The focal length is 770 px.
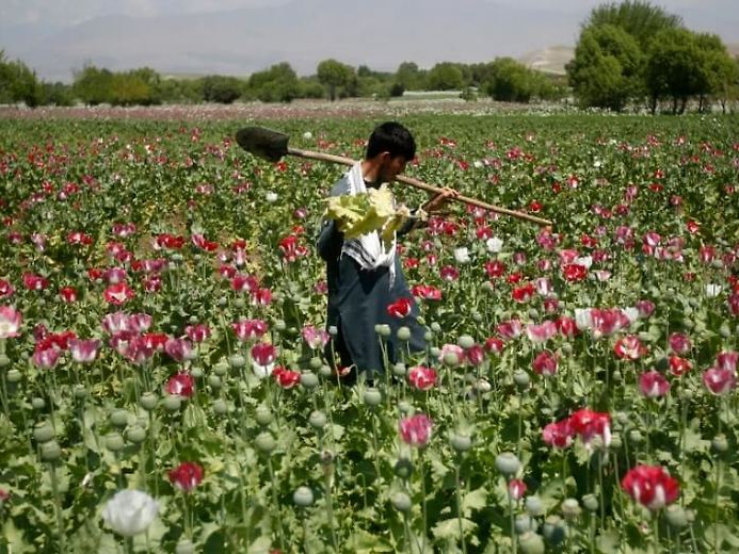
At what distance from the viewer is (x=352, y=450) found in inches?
139

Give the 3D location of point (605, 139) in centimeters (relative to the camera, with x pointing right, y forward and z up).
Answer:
(495, 1615, 290)

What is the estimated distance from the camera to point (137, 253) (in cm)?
800

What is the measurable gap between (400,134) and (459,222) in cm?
406

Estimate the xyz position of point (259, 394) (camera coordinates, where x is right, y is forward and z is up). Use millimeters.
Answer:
(-515, 3653, -553)

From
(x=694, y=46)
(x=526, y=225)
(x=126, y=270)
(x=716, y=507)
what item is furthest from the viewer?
(x=694, y=46)

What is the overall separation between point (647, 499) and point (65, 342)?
2.51m

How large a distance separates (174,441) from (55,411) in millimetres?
790

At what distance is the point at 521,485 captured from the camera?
2.21 metres

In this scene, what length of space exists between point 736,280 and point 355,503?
2409 millimetres

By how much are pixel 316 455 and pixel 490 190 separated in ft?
24.2

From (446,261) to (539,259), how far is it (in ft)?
2.46

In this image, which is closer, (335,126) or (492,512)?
(492,512)

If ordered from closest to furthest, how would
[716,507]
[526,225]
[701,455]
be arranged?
[716,507], [701,455], [526,225]

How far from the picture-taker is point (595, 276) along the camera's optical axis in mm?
4949

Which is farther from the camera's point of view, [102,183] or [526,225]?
[102,183]

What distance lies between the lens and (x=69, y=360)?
403 centimetres

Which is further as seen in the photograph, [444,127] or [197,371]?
[444,127]

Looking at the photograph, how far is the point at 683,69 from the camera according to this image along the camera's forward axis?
156ft

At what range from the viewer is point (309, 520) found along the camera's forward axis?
2.79 metres

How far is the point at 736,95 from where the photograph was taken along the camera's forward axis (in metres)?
39.6

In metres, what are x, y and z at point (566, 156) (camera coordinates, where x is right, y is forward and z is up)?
(3.42, 13.34, 2.10)

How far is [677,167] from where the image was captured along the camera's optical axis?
34.3ft
